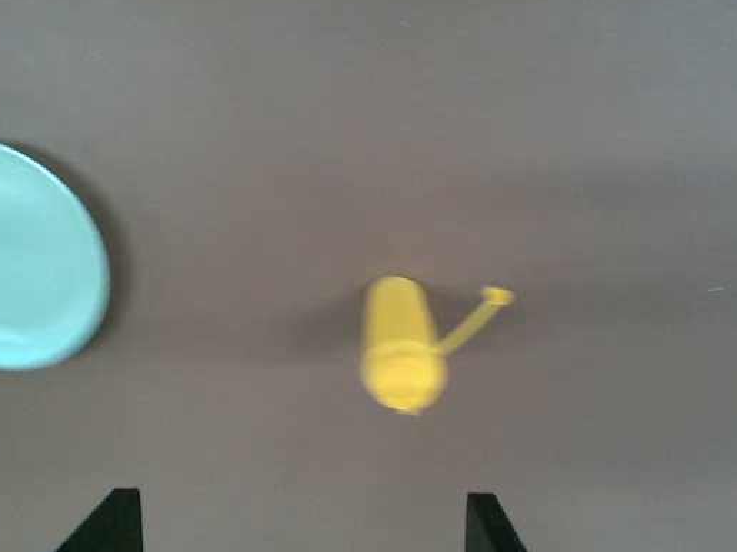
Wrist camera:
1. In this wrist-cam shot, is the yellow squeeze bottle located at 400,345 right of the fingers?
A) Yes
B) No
A) Yes
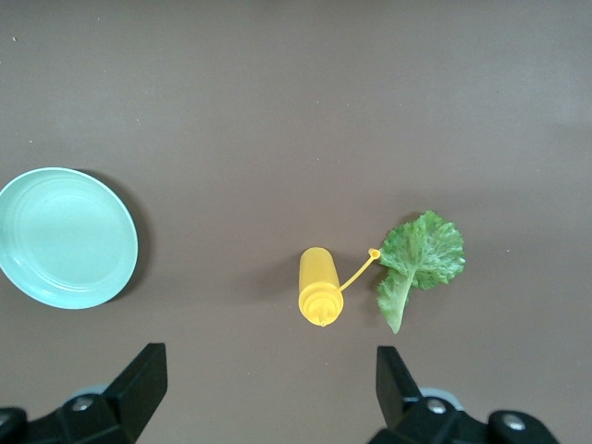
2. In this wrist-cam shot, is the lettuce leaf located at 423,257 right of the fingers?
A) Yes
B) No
A) Yes
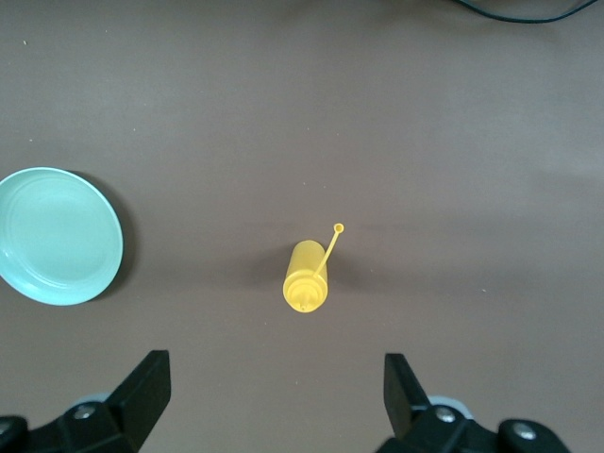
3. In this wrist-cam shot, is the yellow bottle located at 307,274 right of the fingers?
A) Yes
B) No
A) Yes
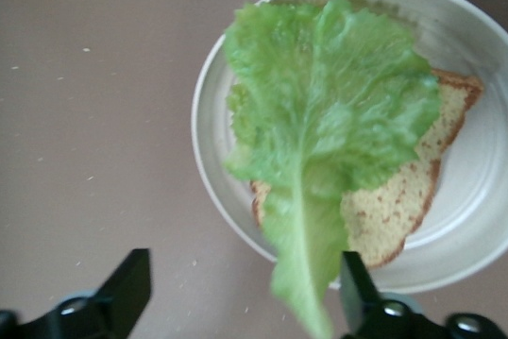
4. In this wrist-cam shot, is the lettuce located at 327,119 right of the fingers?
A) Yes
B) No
A) Yes
